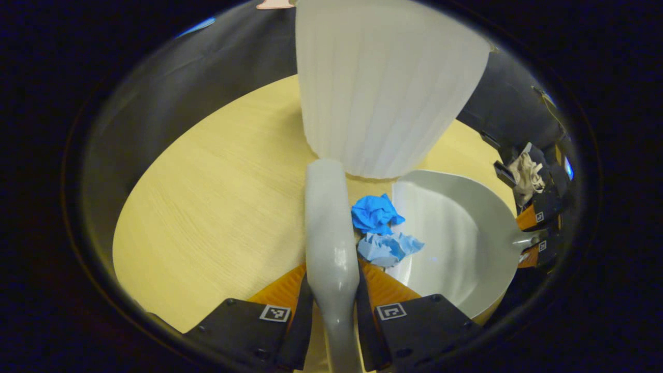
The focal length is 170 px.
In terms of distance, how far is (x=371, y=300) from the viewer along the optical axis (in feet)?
0.253

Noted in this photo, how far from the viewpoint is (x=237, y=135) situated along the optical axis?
0.193m

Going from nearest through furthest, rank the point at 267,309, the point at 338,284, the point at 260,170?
the point at 267,309 < the point at 338,284 < the point at 260,170

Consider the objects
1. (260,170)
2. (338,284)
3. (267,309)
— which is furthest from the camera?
(260,170)

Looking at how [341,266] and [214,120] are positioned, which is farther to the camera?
[214,120]

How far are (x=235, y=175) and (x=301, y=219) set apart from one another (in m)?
0.093

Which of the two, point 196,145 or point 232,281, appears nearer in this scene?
point 232,281

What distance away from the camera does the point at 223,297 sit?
0.100 m

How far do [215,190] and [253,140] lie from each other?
0.089m

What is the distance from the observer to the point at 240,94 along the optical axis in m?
0.299

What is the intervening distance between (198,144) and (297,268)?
23.4 centimetres

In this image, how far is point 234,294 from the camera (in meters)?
0.104

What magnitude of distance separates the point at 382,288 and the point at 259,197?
0.461 ft

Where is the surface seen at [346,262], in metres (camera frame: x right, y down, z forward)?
(0.010, 0.058, 0.103)

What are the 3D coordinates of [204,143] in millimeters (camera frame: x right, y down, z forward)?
(-185, -76, 181)

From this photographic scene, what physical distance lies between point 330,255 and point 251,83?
45.2 cm

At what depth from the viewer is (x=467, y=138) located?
0.302 m

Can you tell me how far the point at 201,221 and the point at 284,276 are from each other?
10.8 cm

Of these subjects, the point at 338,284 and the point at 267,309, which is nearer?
the point at 267,309

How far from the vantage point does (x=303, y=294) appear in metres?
0.087

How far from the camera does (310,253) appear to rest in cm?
11.2

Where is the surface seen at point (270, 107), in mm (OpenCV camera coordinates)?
(-105, -159, 240)

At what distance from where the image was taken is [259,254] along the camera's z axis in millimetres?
130
